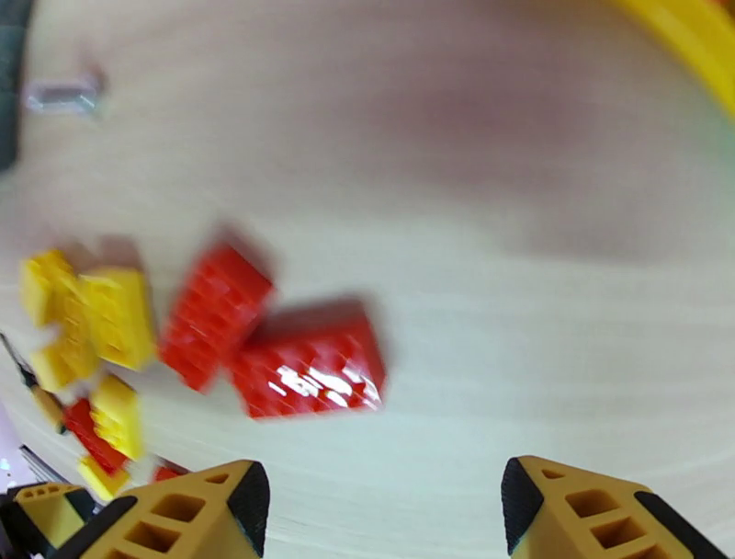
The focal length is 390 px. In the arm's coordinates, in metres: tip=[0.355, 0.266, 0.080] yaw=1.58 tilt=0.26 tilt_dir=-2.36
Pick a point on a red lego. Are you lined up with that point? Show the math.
Red lego: at (220, 305)
Where the gripper would land: (416, 358)
Offset right in the picture ≈ -0.076 m
Offset up in the picture ≈ 0.025 m
Picture right, in the arm's axes = (cos(yaw), sin(yaw)) = (cos(1.58), sin(1.58)) = (-0.009, 1.000)
Picture up, in the arm's axes = (-sin(yaw), cos(yaw)) = (-1.000, -0.009)
Move = offset right · picture right + offset up · picture up = -0.076 · (-0.009, 1.000) + 0.025 · (-1.000, -0.009) = (-0.024, -0.076) m
Goal = tip + move = (0.355, 0.266) + (-0.024, -0.076) = (0.331, 0.190) m
Length of the move = √((-0.024)² + (-0.076)²) = 0.080 m
Lined up (within 0.02 m)? 0.080 ≥ 0.02, so no
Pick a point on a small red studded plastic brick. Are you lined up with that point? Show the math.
Small red studded plastic brick: at (322, 370)
Where the gripper would land: (416, 358)
Offset right in the picture ≈ -0.033 m
Offset up in the picture ≈ 0.001 m
Picture right, in the arm's axes = (cos(yaw), sin(yaw)) = (cos(1.58), sin(1.58)) = (-0.009, 1.000)
Picture up, in the arm's axes = (-sin(yaw), cos(yaw)) = (-1.000, -0.009)
Move = offset right · picture right + offset up · picture up = -0.033 · (-0.009, 1.000) + 0.001 · (-1.000, -0.009) = (-0.001, -0.033) m
Goal = tip + move = (0.355, 0.266) + (-0.001, -0.033) = (0.354, 0.233) m
Length of the move = √((-0.001)² + (-0.033)²) = 0.033 m
Lined up (within 0.02 m)? 0.033 ≥ 0.02, so no
